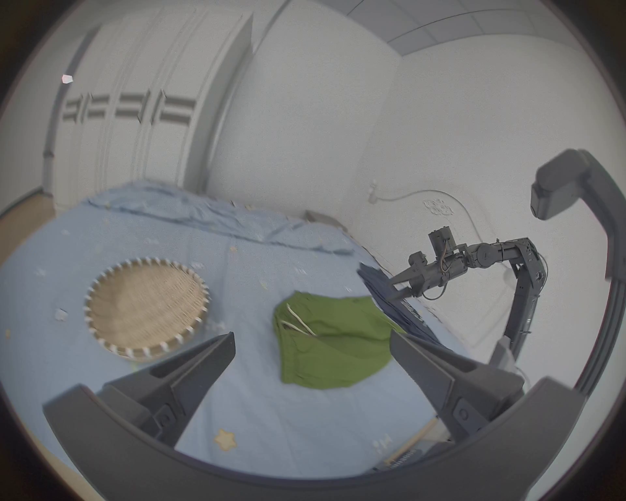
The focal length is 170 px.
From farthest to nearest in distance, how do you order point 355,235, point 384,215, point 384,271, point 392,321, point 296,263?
point 355,235 > point 384,215 > point 384,271 > point 296,263 > point 392,321

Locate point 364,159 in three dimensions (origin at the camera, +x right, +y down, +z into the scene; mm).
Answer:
(569, -1014, 1698)

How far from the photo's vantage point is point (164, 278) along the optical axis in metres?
0.358

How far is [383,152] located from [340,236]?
1.014 meters

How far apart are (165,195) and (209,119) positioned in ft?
2.777

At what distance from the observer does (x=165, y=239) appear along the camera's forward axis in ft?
1.704

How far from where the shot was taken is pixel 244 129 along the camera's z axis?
134.1cm

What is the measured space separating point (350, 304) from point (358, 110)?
2064mm

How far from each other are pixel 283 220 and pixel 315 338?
77.6cm

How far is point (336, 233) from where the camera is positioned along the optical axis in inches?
47.37

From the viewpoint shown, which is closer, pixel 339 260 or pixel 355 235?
pixel 339 260

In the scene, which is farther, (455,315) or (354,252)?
(354,252)

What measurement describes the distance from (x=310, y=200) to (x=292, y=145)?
0.641 meters

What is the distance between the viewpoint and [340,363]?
1.090 feet

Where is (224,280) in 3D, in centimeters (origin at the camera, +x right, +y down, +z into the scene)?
(-27.5, 9.0, 49.1)

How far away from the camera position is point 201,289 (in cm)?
34.6

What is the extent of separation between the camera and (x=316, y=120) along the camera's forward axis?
150.1cm

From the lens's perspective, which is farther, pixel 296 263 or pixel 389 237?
pixel 389 237

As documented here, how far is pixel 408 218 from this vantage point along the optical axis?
1108 millimetres

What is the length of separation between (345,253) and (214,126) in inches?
64.32

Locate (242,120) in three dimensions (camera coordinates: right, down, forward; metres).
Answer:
(-0.668, -1.241, 1.292)

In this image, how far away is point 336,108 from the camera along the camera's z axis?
58.35 inches

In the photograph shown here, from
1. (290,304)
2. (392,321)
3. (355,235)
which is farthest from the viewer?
(355,235)
